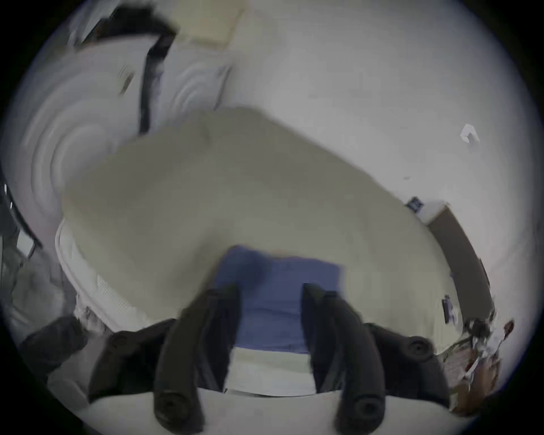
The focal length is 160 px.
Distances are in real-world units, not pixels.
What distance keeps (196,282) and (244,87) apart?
1227 mm

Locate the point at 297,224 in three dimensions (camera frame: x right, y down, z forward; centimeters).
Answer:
(6.3, 1.6, 39.9)

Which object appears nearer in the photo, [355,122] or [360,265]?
[360,265]

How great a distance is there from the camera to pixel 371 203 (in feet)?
2.35

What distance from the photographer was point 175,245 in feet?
0.82

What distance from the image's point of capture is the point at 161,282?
8.12 inches

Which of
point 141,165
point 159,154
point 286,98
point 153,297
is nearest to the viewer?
point 153,297

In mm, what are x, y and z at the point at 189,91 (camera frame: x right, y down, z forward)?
(-418, -640, 570)

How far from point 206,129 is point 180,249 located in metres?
0.51

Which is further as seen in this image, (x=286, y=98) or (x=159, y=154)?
(x=286, y=98)

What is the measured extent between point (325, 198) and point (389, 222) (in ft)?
1.50

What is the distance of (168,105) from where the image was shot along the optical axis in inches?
20.16

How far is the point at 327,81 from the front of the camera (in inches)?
29.27

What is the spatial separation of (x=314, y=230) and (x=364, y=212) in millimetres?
348

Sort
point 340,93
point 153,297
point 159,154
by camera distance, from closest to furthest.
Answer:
point 153,297 < point 159,154 < point 340,93

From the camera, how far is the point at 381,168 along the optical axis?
1.03 meters

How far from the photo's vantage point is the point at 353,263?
1.283ft

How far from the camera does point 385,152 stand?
3.072ft

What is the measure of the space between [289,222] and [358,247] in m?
0.24

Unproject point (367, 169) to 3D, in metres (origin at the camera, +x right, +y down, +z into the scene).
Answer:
(0.732, -0.374, 1.068)

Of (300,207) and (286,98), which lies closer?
(300,207)

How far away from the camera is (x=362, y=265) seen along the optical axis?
400 millimetres

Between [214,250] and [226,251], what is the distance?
0.073 ft
